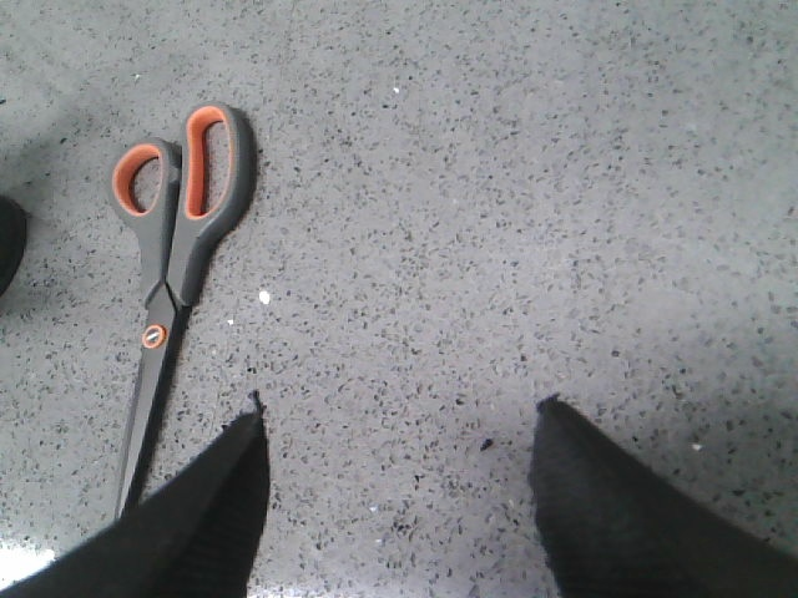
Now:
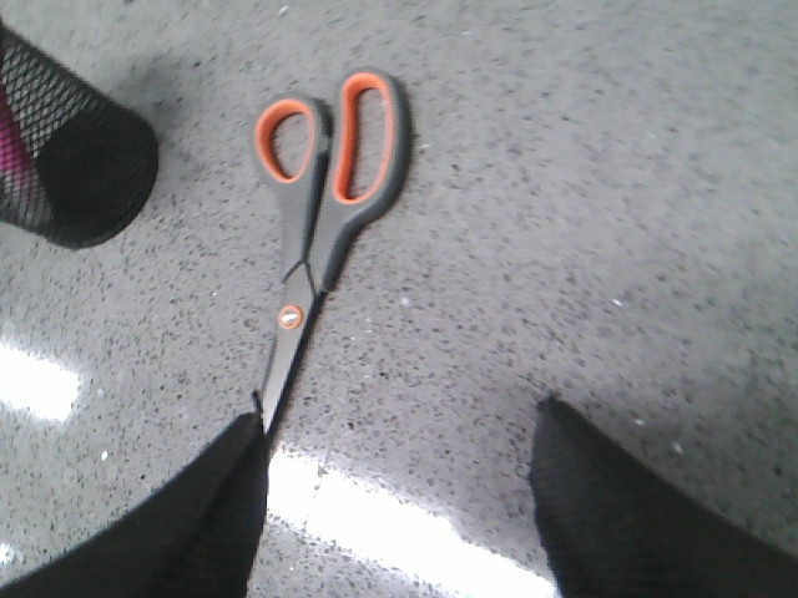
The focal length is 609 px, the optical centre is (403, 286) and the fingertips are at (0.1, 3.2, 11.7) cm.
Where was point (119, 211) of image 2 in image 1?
out of view
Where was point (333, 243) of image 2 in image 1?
[189, 257]
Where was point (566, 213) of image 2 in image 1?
[397, 183]
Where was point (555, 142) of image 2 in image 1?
[380, 128]
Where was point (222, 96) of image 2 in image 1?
[86, 161]
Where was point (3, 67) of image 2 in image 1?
out of view
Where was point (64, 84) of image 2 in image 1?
out of view
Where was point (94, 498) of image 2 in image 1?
out of view
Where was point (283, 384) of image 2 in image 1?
[153, 402]
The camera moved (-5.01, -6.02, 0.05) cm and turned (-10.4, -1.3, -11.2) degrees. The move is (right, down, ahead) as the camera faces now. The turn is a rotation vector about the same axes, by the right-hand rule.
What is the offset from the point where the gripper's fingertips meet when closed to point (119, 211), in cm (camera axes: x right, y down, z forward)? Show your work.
Match in image 1: out of view, so can't triangulate
Depth by eye ≈ 30.9 cm
Right of the camera = (x − centre x) × depth ÷ focal length = (119 − 403) × 30.9 ÷ 609 = -14.4 cm
Down from the camera = (y − centre y) × depth ÷ focal length = (211 − 286) × 30.9 ÷ 609 = -3.8 cm
From the fingertips = (right, down, depth) − fingertips = (-14.4, -3.8, 30.9) − (0.1, 3.2, 11.7) = (-14.5, -7.0, 19.2) cm
Between the fingers? no
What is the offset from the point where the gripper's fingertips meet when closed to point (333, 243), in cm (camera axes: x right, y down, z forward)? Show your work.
Match in image 1: (189, 257)
Lens distortion: small
Corrected for the turn = (189, 257) rotated by (10.4, 1.3, 11.2) degrees = (219, 104)
Parallax in y = 104 − 243 = -139 px
Pixels from centre = 104 − 286 = -182 px
Depth = (focal length × move down − pixels from centre × move ahead) ÷ parallax = (609 × (-6.02) − (-182) × 0.05) ÷ (-139) = (-3666.18 − (-9.1)) ÷ (-139) = -3657.08 ÷ (-139) = 26.3 cm
Right of the camera = (x − centre x) × depth ÷ focal length = (333 − 403) × 26.3 ÷ 609 = -3.0 cm
Down from the camera = (y − centre y) × depth ÷ focal length = (243 − 286) × 26.3 ÷ 609 = -1.9 cm
From the fingertips = (right, down, depth) − fingertips = (-3.0, -1.9, 26.3) − (0.1, 3.2, 11.7) = (-3.1, -5.1, 14.6) cm
Between the fingers? no
